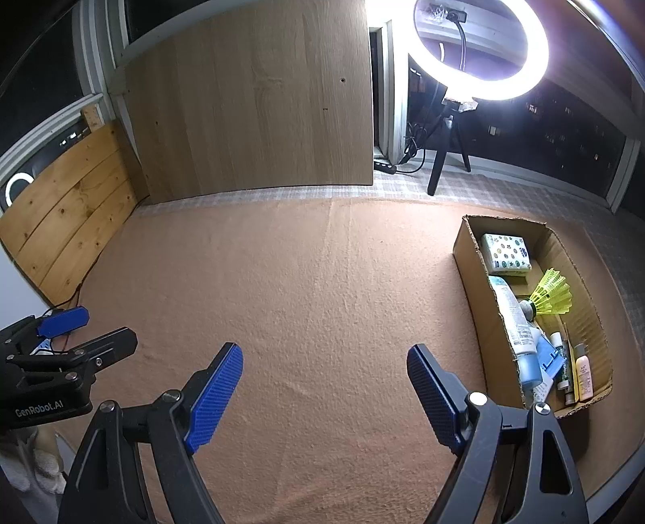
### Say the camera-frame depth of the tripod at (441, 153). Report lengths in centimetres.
The depth is 36.5 centimetres.

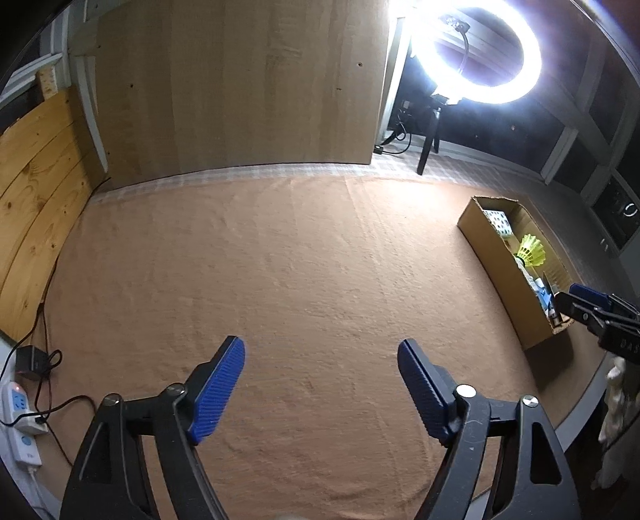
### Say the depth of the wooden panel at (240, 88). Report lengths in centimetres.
The depth is 29.2 centimetres.

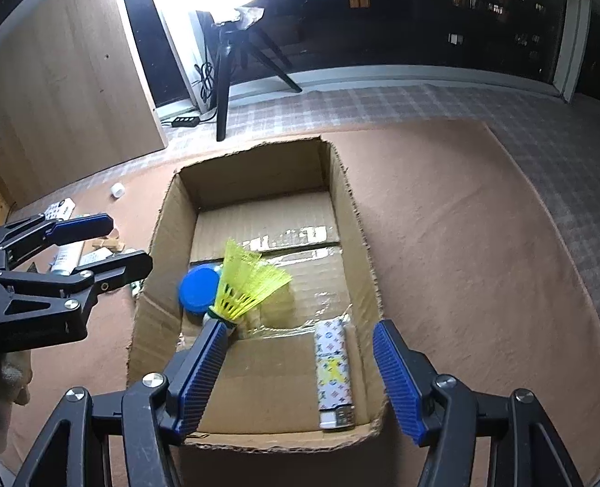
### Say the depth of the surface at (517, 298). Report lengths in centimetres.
The depth is 19.5 centimetres.

